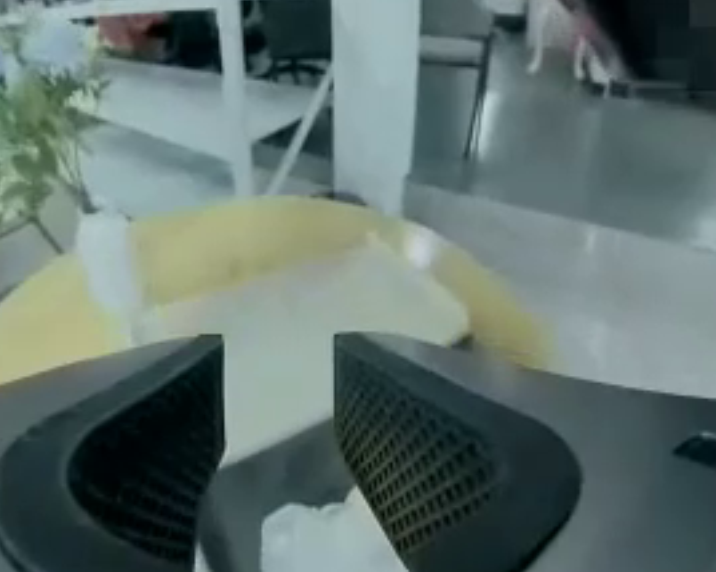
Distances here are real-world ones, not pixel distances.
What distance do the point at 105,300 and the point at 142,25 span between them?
145.61 inches

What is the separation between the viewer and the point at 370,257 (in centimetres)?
39.6

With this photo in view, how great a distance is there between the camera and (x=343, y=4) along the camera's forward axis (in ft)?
3.403

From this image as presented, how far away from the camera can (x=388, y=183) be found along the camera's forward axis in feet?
4.841

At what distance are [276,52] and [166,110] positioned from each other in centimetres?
53.6

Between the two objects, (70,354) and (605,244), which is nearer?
(70,354)

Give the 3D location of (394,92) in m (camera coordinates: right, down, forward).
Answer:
(0.140, -0.628, 1.249)

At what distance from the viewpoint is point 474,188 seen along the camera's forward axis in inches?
59.86

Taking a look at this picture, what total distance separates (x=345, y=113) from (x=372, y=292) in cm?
108.5

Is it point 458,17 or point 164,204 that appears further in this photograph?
point 164,204

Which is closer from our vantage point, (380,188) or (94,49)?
(94,49)

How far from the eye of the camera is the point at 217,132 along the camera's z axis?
3.735ft

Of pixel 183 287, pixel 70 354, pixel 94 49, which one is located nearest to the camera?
pixel 94 49

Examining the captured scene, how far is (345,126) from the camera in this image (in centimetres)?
131.8

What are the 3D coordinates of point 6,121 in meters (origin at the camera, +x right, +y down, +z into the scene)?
(-0.279, -0.111, 0.228)

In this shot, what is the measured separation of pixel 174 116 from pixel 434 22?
105.2 cm

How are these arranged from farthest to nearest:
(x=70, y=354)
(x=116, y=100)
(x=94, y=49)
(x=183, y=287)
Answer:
(x=116, y=100)
(x=183, y=287)
(x=70, y=354)
(x=94, y=49)

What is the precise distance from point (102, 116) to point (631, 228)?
1.945 meters

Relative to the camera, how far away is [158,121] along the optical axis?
1175mm

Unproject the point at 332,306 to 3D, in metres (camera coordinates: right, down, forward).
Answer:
(-0.021, 0.017, 0.355)

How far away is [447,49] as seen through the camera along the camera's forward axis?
1.533m

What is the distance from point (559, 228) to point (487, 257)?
278 millimetres

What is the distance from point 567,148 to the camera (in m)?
1.803
